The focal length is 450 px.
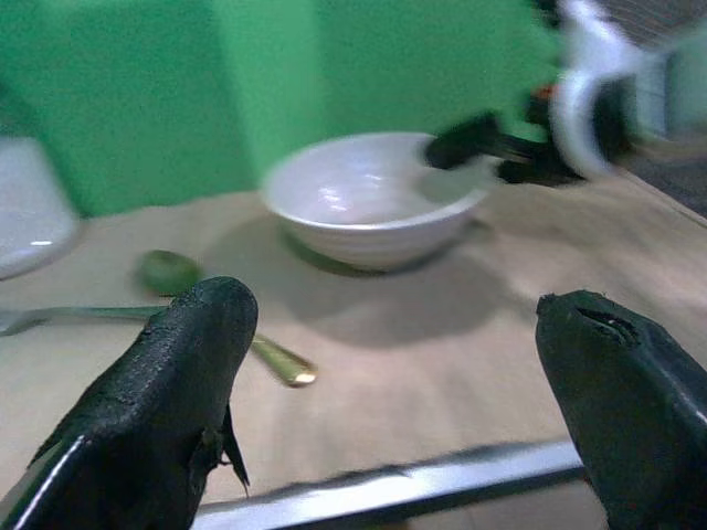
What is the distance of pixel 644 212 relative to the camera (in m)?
0.357

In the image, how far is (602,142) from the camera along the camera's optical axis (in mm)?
213

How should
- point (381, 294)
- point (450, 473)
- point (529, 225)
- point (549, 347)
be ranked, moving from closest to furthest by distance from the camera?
point (549, 347)
point (450, 473)
point (381, 294)
point (529, 225)

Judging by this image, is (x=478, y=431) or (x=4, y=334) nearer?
(x=478, y=431)

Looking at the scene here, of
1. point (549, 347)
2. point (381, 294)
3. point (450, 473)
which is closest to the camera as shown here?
point (549, 347)

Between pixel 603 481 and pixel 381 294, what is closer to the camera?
pixel 603 481

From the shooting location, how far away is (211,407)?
75mm

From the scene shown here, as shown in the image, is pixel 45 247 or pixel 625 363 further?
pixel 45 247

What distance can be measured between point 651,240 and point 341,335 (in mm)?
239

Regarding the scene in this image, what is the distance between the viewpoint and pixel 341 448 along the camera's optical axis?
0.682ft

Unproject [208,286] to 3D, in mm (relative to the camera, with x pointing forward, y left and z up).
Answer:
(87, 29, -4)

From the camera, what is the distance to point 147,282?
1.074 feet

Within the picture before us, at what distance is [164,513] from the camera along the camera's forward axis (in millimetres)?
63

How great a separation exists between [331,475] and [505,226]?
23.6 centimetres

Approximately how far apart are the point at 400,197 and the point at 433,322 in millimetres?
129

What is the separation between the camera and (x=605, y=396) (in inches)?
2.91

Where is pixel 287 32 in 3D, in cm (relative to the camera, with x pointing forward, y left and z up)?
(38.4, 5.9, 20.2)

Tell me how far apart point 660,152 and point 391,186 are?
0.201m

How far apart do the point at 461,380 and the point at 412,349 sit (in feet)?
0.110

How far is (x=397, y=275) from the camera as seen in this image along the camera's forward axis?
0.314 metres

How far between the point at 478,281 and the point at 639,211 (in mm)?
166

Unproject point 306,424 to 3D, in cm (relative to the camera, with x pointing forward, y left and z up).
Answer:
(22.0, 2.4, -7.8)

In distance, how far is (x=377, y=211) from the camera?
36.4cm
